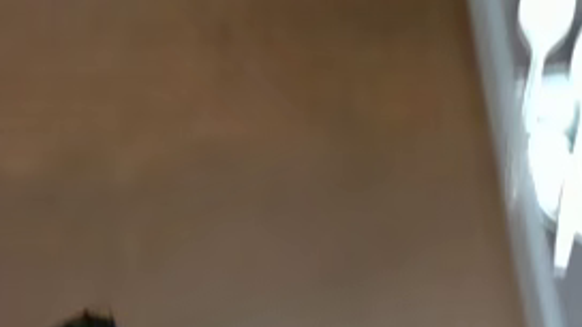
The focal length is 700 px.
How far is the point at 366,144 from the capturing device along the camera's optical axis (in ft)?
1.438

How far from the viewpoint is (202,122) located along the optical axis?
44.8cm

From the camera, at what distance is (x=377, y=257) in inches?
16.70

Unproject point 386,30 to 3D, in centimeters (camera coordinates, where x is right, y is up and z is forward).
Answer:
(6.3, 8.7, 45.2)

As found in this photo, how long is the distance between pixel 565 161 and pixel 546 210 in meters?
0.035

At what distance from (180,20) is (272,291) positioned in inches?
7.10

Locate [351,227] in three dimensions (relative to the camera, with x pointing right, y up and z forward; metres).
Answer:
(0.038, -0.039, 0.429)

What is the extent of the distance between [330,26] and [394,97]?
0.207 ft

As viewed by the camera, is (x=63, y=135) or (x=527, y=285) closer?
(x=527, y=285)

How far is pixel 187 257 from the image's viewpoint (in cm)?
43.3

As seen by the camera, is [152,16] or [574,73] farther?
[152,16]

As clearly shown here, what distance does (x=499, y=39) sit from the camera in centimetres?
35.9

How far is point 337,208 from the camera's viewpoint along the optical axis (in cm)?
43.2

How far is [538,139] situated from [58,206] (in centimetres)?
29.2

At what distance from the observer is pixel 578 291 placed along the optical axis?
41.0 centimetres

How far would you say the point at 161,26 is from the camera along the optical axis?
18.17 inches

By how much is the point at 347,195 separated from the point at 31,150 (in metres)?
0.188

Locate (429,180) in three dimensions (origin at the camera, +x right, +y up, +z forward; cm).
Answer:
(8.7, -1.1, 43.1)

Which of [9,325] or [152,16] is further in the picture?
[152,16]

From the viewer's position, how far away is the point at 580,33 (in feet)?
1.425

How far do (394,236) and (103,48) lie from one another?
0.706 feet
